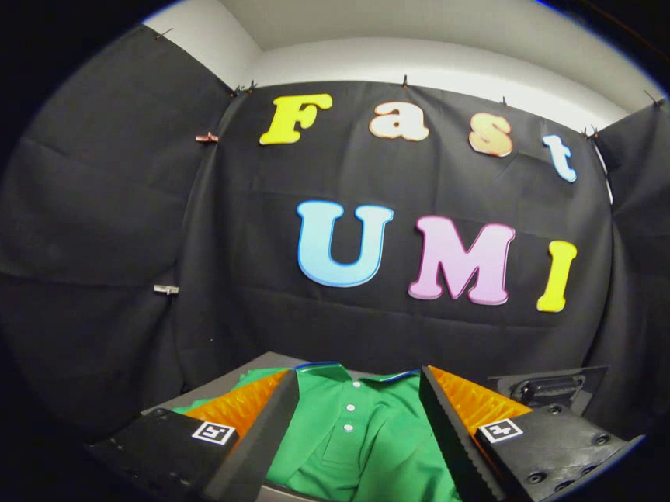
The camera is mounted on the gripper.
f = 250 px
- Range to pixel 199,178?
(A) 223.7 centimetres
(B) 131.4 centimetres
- B
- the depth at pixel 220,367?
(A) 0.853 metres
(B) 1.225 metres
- B
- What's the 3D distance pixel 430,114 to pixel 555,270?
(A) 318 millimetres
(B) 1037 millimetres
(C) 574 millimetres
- B
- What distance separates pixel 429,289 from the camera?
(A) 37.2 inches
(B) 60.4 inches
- A
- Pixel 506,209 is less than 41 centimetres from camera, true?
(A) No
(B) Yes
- A
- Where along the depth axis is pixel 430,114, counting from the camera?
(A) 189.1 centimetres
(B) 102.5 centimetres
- B
